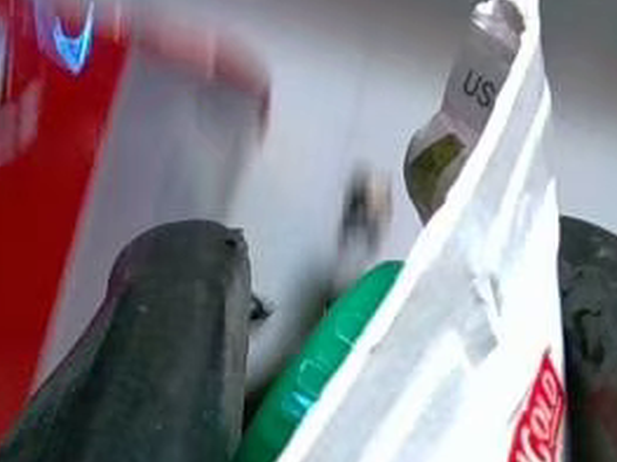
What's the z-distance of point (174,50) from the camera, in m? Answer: 0.479 metres
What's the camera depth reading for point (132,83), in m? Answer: 0.475 metres
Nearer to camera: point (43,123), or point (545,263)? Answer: point (545,263)
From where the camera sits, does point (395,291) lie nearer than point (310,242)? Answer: yes
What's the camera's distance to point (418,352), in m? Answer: 0.065 metres
